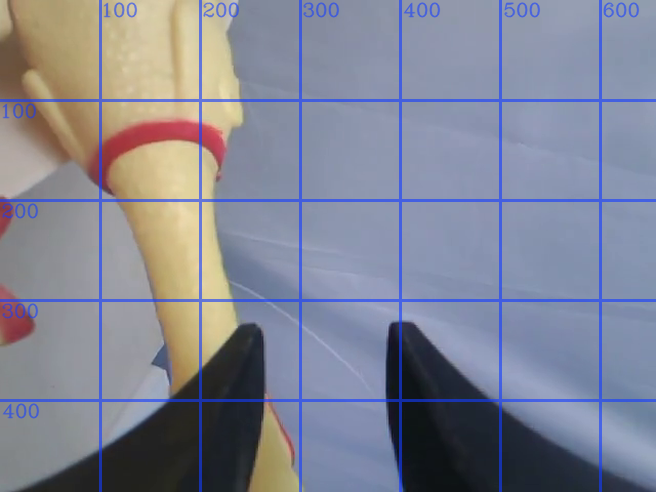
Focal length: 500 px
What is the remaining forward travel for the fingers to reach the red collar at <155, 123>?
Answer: For the fingertips to be even with the red collar at <155, 123>, the arm must advance 8.1 cm.
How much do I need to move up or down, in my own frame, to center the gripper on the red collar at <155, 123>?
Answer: Measured in the wrist cam image, the red collar at <155, 123>'s vertical distance from the end effector's aim line is 4.3 cm up.
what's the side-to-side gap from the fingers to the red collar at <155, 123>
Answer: The lateral offset of the red collar at <155, 123> from the gripper fingertips is 5.9 cm left.
